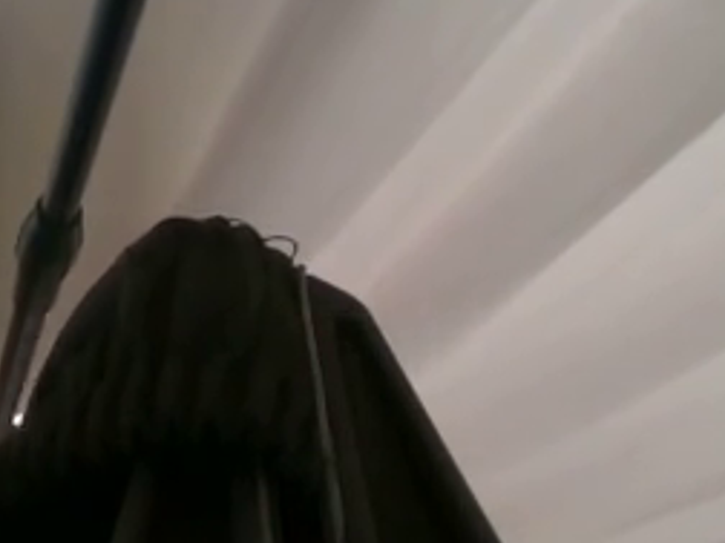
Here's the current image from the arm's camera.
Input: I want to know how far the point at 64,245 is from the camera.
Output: roughly 47.2 cm
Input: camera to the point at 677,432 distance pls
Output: roughly 97.5 cm
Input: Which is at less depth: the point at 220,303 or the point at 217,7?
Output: the point at 220,303
